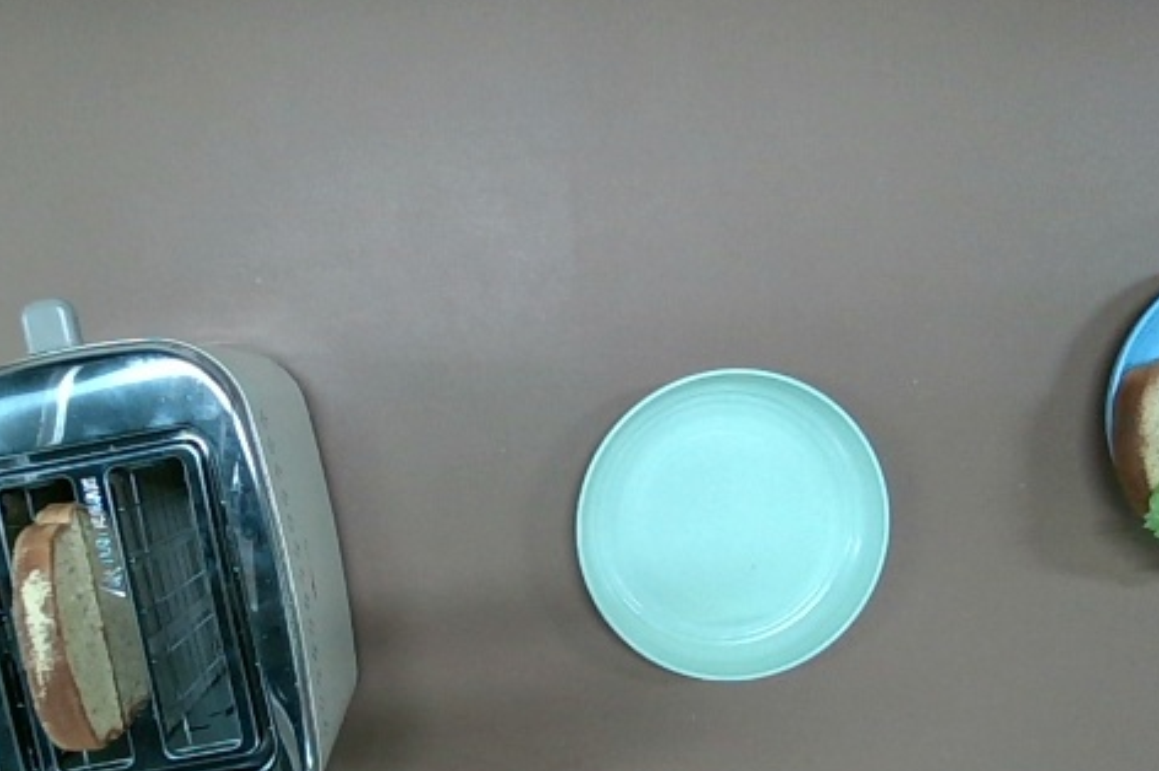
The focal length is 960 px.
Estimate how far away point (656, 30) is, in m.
0.590
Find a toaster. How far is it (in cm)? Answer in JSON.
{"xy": [283, 575], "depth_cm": 44.2}
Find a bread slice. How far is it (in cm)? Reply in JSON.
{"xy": [77, 632], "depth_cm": 40.4}
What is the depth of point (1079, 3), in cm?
59.1
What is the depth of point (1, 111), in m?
0.590
